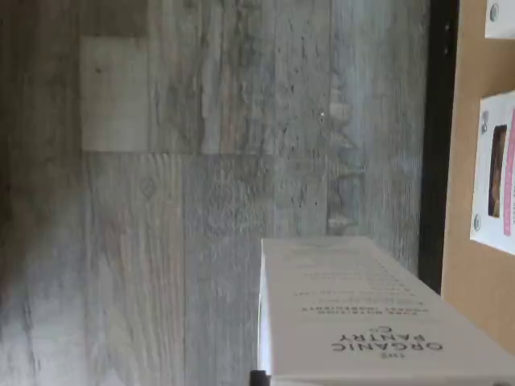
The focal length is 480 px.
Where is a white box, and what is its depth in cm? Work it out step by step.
Location: (492, 221)
Edges: (492, 96), (492, 246)
Apparent size = 246 - 96 = 150 px
Actual size ~ 12.0 cm
Depth = focal length * actual size / apparent size = 480 * 12.0 / 150 = 38.4 cm
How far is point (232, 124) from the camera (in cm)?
47.1
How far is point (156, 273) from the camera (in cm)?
48.0
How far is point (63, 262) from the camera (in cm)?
47.5
